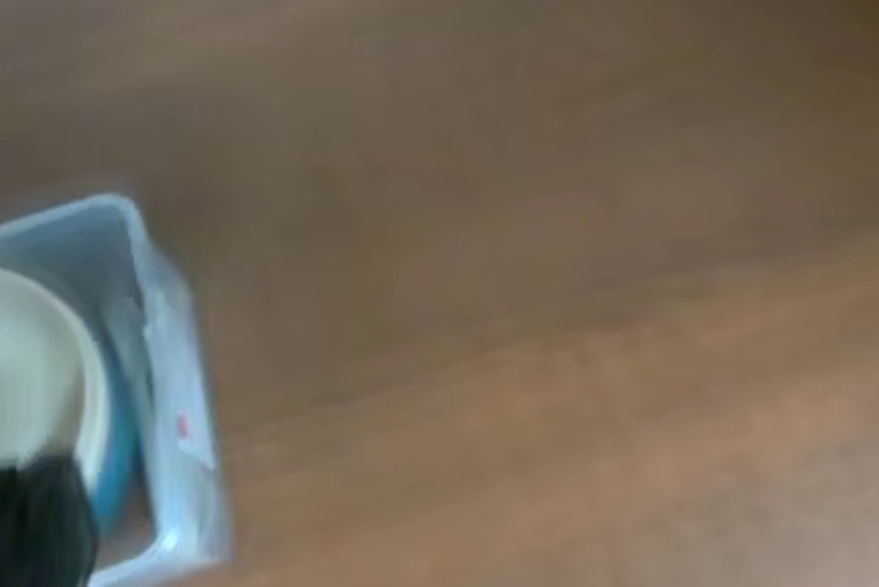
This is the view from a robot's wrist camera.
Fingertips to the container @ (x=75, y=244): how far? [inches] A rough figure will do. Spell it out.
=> seventeen inches
